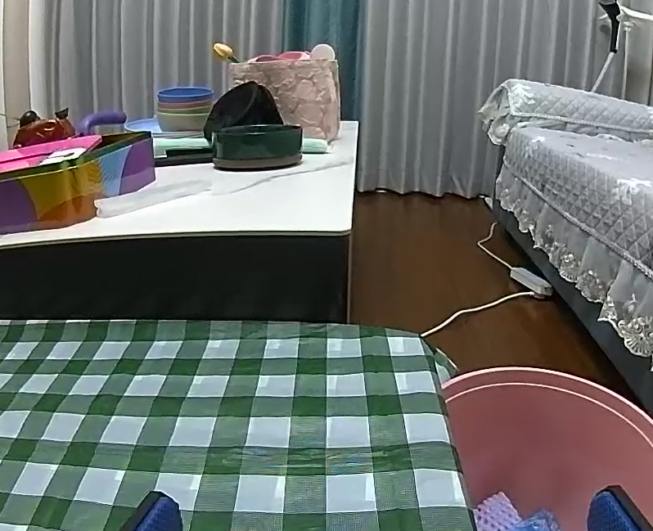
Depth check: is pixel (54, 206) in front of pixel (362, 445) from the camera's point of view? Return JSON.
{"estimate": false}
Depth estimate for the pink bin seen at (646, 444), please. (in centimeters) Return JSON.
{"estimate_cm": 38.3}
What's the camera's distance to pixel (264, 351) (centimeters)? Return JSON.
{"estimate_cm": 45.9}
